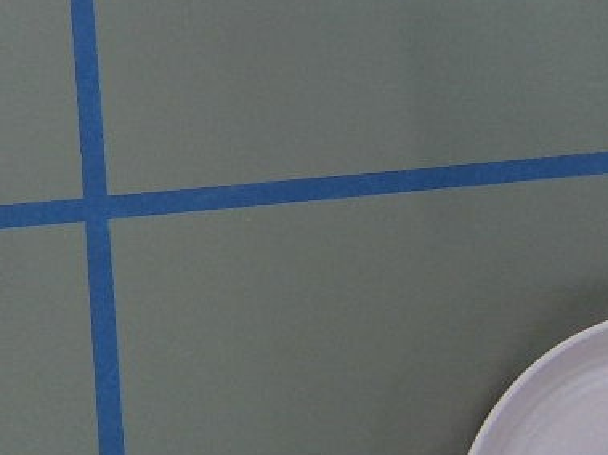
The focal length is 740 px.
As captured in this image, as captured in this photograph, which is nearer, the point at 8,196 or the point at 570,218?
the point at 8,196

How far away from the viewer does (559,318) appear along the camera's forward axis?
33.8 cm

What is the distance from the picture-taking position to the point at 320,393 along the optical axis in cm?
32.4

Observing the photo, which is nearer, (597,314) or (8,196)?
(8,196)

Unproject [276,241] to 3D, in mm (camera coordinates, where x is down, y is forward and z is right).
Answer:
(6, 328, -12)

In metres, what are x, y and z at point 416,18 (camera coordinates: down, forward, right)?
(-0.098, 0.343, 0.052)

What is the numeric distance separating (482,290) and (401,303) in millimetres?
37

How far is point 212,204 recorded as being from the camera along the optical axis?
1.071ft

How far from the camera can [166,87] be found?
0.329 m

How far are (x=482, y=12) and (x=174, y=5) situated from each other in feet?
0.471

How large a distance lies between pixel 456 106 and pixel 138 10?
0.496 feet

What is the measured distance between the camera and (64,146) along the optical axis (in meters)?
0.322

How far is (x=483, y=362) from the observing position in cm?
33.3

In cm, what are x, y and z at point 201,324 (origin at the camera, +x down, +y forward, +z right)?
(4.2, 32.2, -4.4)

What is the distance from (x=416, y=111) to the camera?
33.9cm

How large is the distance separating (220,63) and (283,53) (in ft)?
0.094

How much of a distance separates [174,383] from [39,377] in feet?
0.183

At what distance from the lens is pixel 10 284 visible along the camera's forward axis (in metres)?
0.315

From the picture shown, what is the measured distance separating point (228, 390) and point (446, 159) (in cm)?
14.1

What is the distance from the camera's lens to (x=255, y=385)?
1.056 ft
